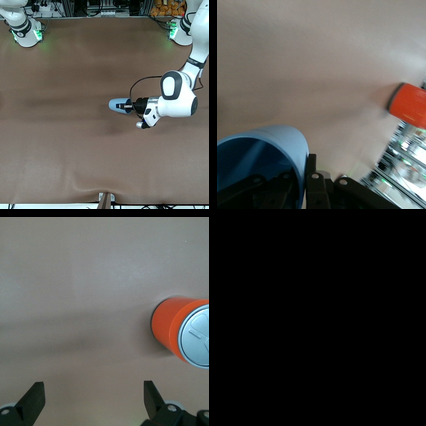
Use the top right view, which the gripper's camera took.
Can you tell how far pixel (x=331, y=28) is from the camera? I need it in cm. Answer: 34.1 cm
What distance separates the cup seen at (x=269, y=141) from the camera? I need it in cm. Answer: 12.0 cm
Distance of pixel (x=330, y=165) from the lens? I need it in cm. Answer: 69.5 cm
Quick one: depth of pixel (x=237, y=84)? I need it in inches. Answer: 10.0 in
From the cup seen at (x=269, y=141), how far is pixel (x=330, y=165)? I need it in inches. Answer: 24.5 in
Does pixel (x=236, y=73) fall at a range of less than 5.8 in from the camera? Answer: No
